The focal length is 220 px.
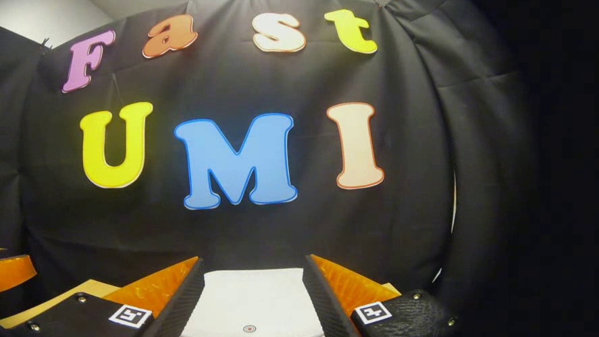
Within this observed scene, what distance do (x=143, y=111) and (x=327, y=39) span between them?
26.39 inches

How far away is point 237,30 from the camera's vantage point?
566 millimetres

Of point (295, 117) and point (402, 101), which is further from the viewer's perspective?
point (402, 101)

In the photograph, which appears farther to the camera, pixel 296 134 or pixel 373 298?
pixel 296 134

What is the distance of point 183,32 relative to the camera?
52.6 cm

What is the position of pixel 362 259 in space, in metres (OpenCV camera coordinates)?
(0.223, 0.335, 0.637)

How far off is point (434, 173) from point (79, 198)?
1.27 meters

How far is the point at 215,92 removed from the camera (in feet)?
1.82

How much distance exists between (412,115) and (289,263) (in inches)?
27.34

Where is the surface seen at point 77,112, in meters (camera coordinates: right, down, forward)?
(-0.768, -0.240, 0.430)

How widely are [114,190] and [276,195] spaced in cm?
51.1

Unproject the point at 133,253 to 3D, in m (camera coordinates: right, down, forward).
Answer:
(-0.515, 0.319, 0.488)

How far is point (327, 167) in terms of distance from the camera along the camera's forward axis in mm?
626

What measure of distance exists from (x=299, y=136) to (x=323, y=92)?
0.18 m

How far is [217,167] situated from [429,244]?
2.628 ft

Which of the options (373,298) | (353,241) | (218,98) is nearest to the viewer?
(373,298)

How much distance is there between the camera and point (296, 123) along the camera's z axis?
605mm

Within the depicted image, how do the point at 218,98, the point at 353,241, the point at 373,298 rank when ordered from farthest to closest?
the point at 353,241, the point at 218,98, the point at 373,298

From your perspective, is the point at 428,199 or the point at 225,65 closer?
the point at 225,65

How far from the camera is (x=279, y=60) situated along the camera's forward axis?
594mm

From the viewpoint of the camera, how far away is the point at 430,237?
0.66 m

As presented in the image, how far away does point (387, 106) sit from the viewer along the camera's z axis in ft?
2.19

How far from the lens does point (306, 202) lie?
0.61 meters
